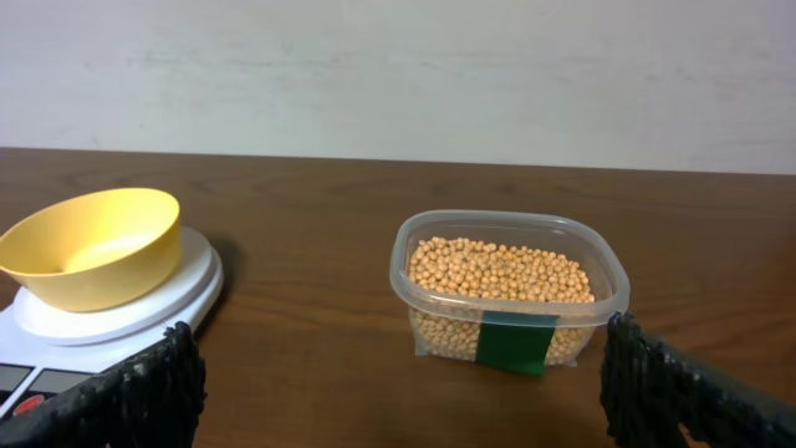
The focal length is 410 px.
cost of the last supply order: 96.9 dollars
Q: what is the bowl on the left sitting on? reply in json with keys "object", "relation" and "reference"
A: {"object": "bowl", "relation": "on", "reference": "what looks like a kitchen scale"}
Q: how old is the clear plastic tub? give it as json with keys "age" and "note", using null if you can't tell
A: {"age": null, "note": "can't tell the tub's age from a photo"}
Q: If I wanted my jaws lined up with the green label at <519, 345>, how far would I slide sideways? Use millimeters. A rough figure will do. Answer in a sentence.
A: The side offset from the fingertips to the green label at <519, 345> works out to 83 mm to the right.
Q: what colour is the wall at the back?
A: white or pale grey
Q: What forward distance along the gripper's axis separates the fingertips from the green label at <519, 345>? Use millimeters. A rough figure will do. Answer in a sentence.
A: The forward offset of the green label at <519, 345> from the gripper's fingertips along the gripper's pointing direction is 140 mm.
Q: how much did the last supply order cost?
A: 96.9 dollars
